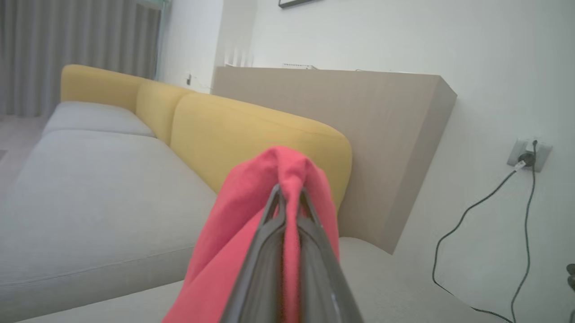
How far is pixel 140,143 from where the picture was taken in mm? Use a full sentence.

The depth at pixel 140,143 is 1088 mm.

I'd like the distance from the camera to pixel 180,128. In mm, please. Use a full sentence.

From the viewpoint of this photo, pixel 180,128 is 1240 mm away.

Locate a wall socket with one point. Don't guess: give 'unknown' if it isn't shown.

528,154

